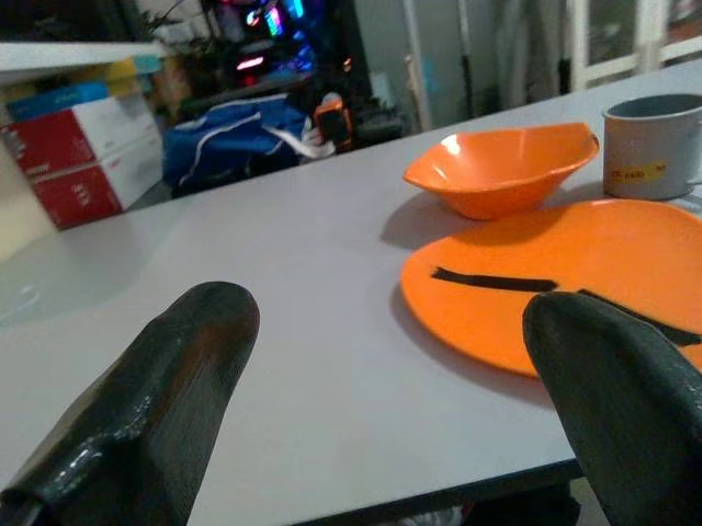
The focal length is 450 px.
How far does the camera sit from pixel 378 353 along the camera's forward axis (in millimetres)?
302

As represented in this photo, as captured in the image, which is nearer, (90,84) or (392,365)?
(392,365)

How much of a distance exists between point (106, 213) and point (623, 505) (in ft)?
3.107

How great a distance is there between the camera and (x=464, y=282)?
347mm

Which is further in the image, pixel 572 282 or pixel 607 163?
pixel 607 163

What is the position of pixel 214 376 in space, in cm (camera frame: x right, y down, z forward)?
(-2.5, 2.0, 7.8)

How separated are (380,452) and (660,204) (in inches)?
12.12

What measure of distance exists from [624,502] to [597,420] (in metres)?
0.012

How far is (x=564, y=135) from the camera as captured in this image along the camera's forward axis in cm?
45.7

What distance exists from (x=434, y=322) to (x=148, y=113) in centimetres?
96.2

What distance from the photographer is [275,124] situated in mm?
871

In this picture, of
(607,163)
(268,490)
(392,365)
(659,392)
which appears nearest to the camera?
(659,392)

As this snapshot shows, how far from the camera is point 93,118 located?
82.8 centimetres

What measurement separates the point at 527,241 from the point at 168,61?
107.1cm

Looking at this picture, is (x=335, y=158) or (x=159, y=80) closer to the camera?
(x=335, y=158)

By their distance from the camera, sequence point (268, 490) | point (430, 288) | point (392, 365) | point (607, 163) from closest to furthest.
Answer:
point (268, 490) → point (392, 365) → point (430, 288) → point (607, 163)

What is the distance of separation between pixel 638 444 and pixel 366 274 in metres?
0.338

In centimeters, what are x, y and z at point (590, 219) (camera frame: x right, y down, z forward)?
(20.2, -3.6, 38.3)

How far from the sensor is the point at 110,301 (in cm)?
48.7

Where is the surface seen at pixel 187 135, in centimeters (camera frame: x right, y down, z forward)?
(-32.1, -24.0, 84.5)

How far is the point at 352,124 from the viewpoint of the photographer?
90.2 cm

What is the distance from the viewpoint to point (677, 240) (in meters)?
0.325

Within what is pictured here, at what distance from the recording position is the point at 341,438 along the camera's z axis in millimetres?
249
